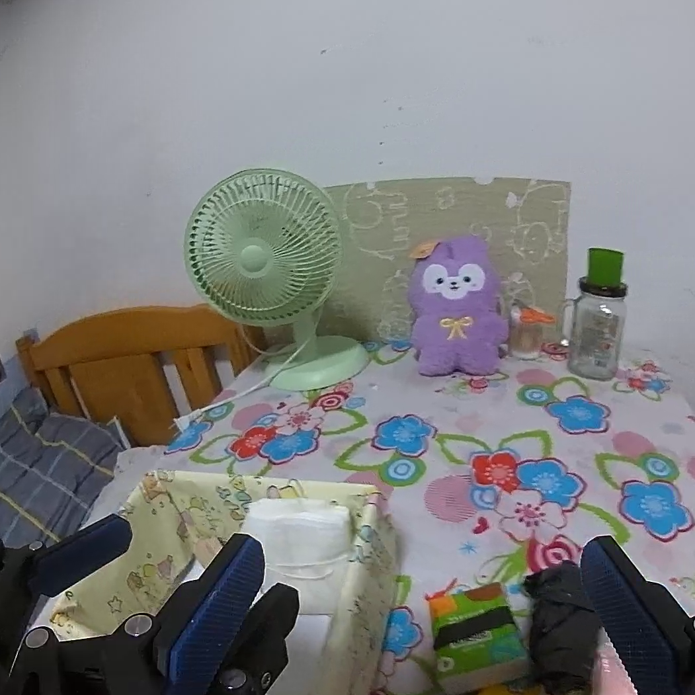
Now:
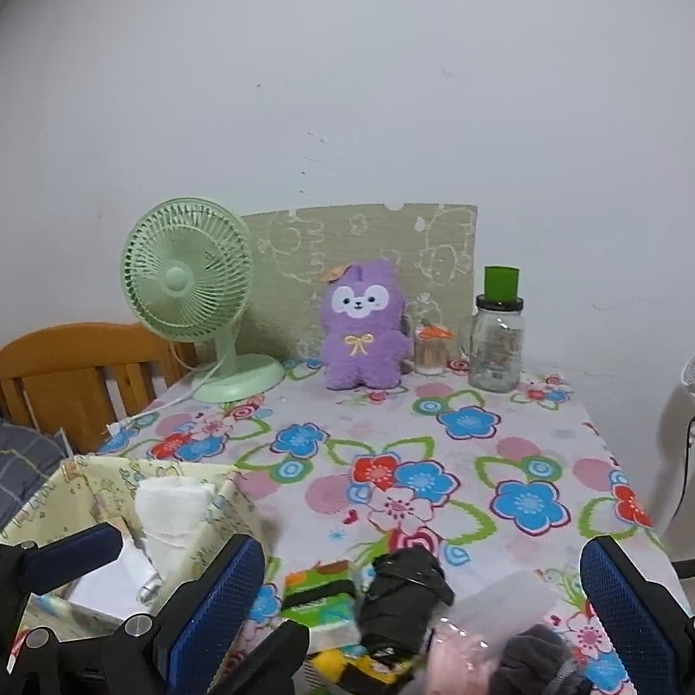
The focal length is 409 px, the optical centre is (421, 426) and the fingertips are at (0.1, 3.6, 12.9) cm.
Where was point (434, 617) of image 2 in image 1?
[599, 642]
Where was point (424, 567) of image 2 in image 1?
[582, 588]
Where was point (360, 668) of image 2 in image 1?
out of view
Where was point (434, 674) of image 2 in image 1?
out of view
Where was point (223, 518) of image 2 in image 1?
[371, 552]
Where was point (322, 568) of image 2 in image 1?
[471, 592]
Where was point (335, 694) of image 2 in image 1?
out of view
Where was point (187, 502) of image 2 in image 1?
[317, 532]
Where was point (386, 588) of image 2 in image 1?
[557, 618]
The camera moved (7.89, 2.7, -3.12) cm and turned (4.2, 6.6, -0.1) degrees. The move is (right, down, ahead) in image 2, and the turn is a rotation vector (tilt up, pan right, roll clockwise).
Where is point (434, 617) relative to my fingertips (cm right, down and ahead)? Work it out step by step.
In image 1: (599, 642)
Lens distortion: too large to triangulate
Depth by eye ≈ 25.2 cm
Right of the camera ≈ 0.9 cm
Down from the camera ≈ 12.8 cm
Offset = (right, down, depth) - fingertips = (0.9, 12.8, 25.2) - (0.1, 3.6, 12.9) = (0.8, 9.2, 12.3) cm
Between the fingers? no
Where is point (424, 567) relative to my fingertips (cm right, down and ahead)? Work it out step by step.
In image 1: (582, 588)
Lens distortion: too large to triangulate
Depth by eye ≈ 27.9 cm
Right of the camera ≈ 0.2 cm
Down from the camera ≈ 10.1 cm
Offset = (right, down, depth) - fingertips = (0.2, 10.1, 27.9) - (0.1, 3.6, 12.9) = (0.1, 6.5, 15.0) cm
Between the fingers? no
